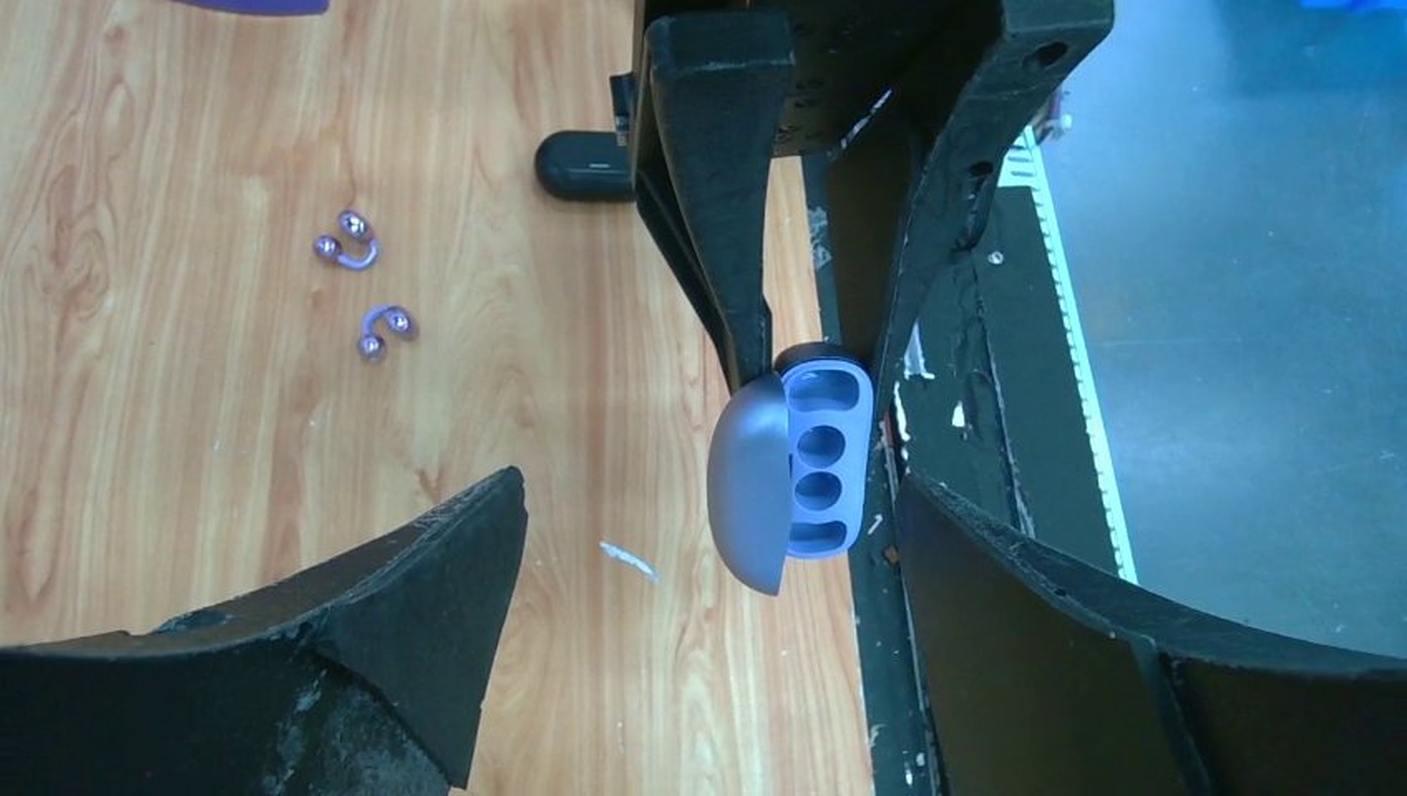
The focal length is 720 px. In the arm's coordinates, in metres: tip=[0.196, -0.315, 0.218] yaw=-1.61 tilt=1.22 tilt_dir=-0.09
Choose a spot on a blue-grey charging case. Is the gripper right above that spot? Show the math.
Blue-grey charging case: pixel (793, 430)
Where the gripper would land: (646, 578)
Offset right in the image ≈ 0.026 m
Offset up in the image ≈ 0.023 m
Image right, in the arm's axes = (cos(yaw), sin(yaw)) = (cos(-1.61), sin(-1.61)) = (-0.039, -0.999)
Image up, in the arm's axes = (-sin(yaw), cos(yaw)) = (0.999, -0.039)
Move = offset right × image right + offset up × image up = 0.026 × (-0.039, -0.999) + 0.023 × (0.999, -0.039) = (0.022, -0.027) m
Goal = tip + move = (0.196, -0.315) + (0.022, -0.027) = (0.218, -0.342) m
Length of the move = √(0.022² + (-0.027)²) = 0.035 m
Lined up (within 0.02 m)? 0.035 ≥ 0.02, so no
